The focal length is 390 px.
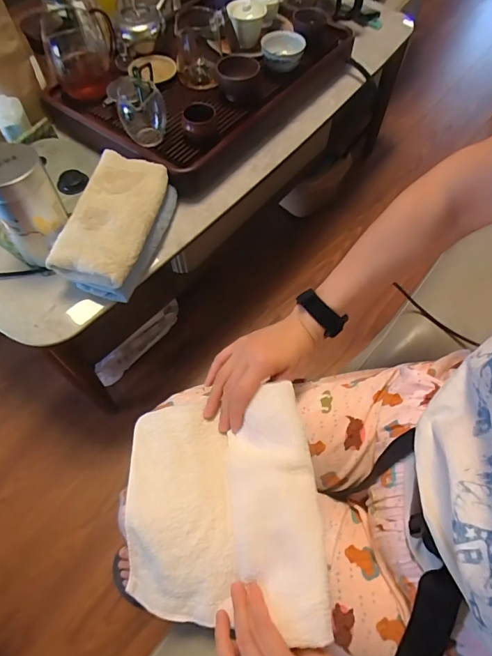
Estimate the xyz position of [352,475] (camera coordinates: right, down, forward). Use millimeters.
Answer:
(126, 175, 459)

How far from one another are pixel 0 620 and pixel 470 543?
2.961 feet

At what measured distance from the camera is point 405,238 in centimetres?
40.0

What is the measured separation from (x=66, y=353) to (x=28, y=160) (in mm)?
327

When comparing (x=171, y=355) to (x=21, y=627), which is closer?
(x=21, y=627)

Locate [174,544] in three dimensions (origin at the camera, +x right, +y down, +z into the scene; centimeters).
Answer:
(-6.9, 20.9, 37.1)

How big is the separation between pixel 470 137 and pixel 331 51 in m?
0.894

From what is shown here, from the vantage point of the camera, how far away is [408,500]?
0.356 metres

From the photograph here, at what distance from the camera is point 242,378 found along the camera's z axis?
1.372ft

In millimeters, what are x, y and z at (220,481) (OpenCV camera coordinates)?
(-27, 162, 408)

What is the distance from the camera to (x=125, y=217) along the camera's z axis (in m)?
0.616

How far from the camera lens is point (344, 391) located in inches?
18.99

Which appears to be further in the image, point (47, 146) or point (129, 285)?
point (47, 146)

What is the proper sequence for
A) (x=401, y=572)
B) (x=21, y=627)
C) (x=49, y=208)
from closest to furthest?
(x=401, y=572), (x=49, y=208), (x=21, y=627)

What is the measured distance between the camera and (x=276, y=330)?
1.528 feet

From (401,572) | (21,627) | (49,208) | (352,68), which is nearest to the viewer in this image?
(401,572)

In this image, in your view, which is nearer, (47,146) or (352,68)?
(47,146)

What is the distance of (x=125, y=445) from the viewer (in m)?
0.919

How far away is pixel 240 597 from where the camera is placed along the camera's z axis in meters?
0.348

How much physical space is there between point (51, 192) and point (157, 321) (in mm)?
384

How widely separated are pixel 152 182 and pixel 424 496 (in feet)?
1.977

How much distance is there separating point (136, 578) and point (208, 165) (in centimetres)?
63.9

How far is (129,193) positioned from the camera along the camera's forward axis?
2.115 ft
